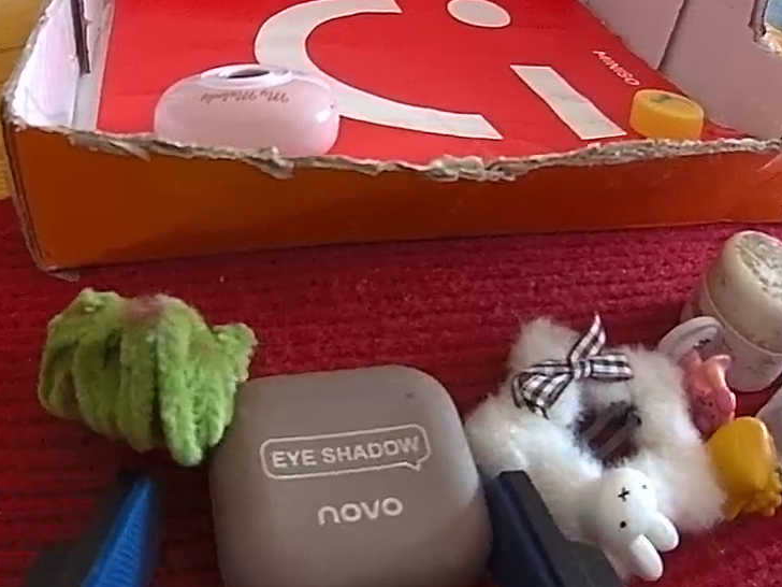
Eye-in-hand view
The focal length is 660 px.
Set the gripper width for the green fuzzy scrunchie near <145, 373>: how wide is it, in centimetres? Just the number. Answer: 2.7
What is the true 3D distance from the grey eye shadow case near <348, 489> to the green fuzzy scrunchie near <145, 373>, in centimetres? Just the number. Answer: 3.9
